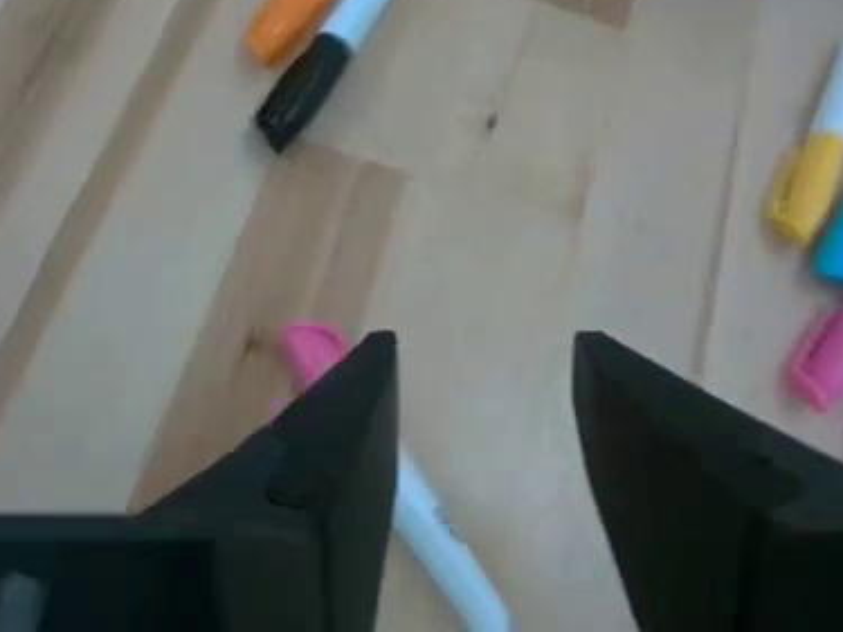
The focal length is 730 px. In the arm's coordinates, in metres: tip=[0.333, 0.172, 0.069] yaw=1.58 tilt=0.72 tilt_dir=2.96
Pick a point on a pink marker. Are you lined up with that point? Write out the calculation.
Pink marker: at (315, 347)
Going straight down, the gripper lands at: (404, 412)
Offset right in the picture ~ -0.024 m
Offset up in the picture ~ 0.015 m
Picture right, in the arm's axes = (cos(yaw), sin(yaw)) = (cos(1.58), sin(1.58)) = (-0.009, 1.000)
Picture up, in the arm's axes = (-sin(yaw), cos(yaw)) = (-1.000, -0.009)
Move = offset right * picture right + offset up * picture up = -0.024 * (-0.009, 1.000) + 0.015 * (-1.000, -0.009) = (-0.015, -0.024) m
Goal = tip + move = (0.333, 0.172) + (-0.015, -0.024) = (0.318, 0.148) m
Distance to move = sqrt((-0.015)**2 + (-0.024)**2) = 0.028 m
Lined up (within 0.02 m)? 0.028 >= 0.02, so no
